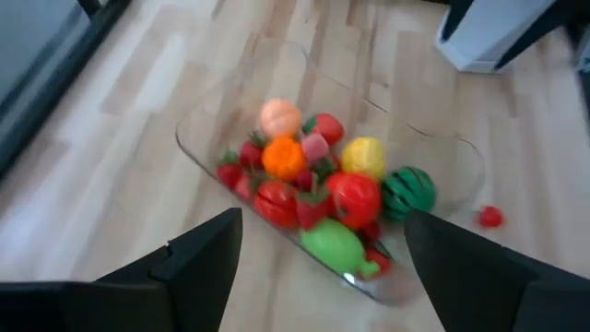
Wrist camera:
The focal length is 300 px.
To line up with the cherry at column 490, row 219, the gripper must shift right.
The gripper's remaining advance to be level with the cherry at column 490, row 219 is 0.198 m.
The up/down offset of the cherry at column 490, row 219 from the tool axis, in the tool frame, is 0.113 m down.
